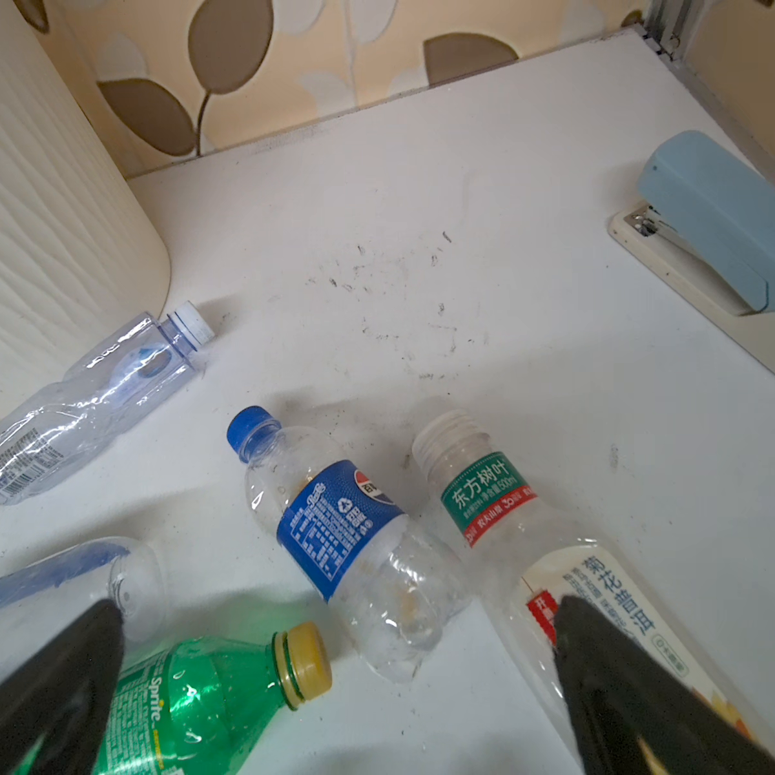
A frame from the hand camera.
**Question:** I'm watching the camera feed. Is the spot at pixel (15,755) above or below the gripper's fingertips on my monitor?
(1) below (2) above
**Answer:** 1

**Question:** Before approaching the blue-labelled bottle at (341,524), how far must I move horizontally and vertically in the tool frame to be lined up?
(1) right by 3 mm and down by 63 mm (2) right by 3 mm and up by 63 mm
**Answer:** 1

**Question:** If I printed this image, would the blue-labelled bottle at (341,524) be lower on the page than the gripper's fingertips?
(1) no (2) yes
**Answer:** 1

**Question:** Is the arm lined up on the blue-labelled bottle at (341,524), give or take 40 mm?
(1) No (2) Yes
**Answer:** 1

